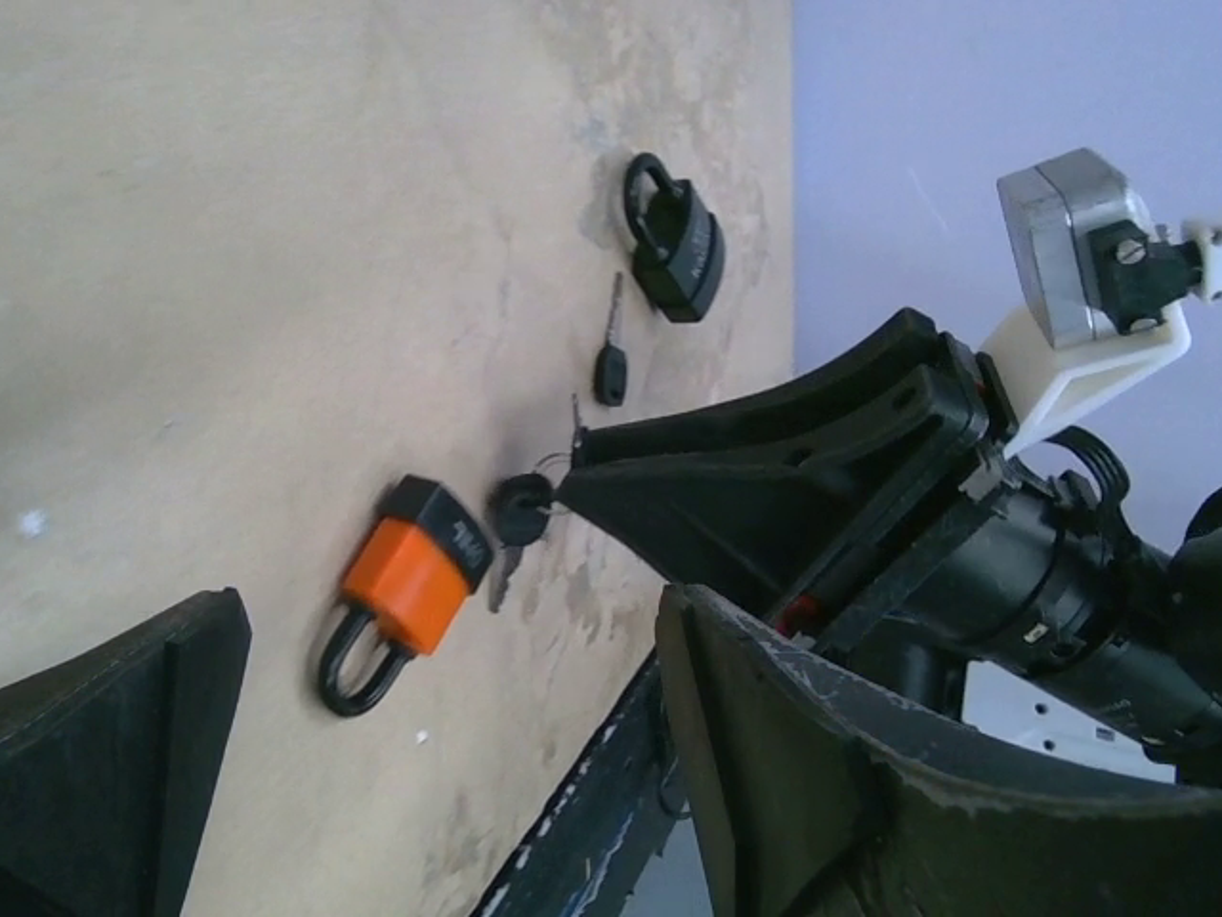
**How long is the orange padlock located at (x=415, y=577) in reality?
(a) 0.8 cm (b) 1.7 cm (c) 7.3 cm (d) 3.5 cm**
(c) 7.3 cm

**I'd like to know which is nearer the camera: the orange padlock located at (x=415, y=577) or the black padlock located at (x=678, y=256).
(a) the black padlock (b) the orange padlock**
(b) the orange padlock

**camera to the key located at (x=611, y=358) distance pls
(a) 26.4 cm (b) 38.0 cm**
(b) 38.0 cm

